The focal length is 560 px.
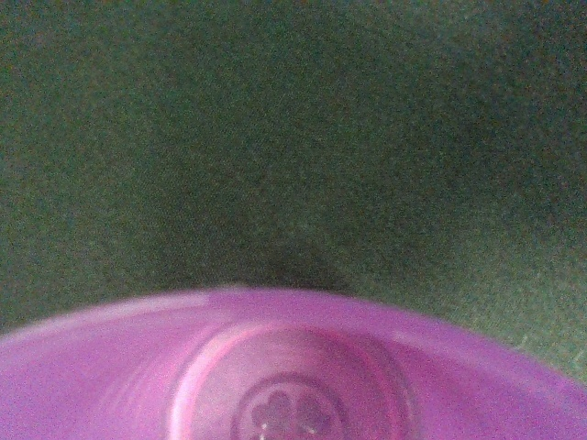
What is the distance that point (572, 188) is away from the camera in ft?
0.376

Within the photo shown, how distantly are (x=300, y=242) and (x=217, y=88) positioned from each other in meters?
0.037

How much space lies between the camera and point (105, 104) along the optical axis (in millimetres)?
117

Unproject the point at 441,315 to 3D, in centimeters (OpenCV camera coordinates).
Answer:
(3.0, 2.0, 11.5)

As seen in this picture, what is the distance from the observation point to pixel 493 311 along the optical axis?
115 millimetres

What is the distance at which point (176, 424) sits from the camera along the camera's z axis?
11.4cm

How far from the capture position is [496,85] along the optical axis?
0.115 metres

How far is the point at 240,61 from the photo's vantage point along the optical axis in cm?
11.6

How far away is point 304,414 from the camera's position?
0.377 ft

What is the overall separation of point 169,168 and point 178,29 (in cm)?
2.9

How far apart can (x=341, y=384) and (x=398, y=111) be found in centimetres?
5.8

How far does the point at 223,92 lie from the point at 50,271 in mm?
52

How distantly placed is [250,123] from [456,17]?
47mm

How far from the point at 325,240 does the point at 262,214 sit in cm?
1.4

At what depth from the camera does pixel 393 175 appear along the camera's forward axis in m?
0.116

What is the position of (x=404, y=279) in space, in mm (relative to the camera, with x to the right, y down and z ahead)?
(23, 12, 116)

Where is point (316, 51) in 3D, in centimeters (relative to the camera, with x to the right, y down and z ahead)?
(0.5, -3.5, 11.6)

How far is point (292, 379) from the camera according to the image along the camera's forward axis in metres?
0.115
